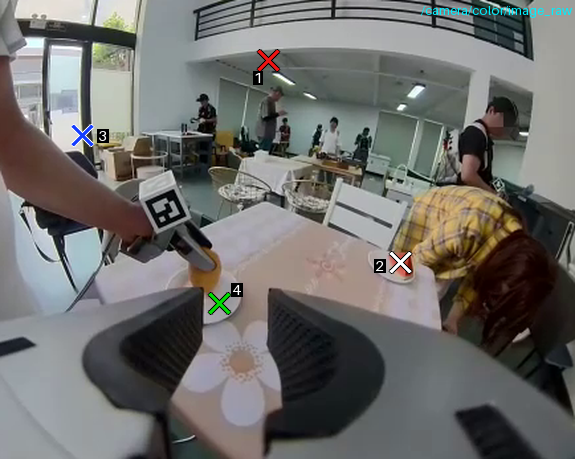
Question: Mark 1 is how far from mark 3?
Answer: 4.21 metres.

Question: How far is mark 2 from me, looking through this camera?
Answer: 0.59 metres.

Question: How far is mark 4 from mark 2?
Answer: 0.51 metres.

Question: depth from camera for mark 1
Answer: 3.49 metres.

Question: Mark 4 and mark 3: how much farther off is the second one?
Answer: 1.77 metres.

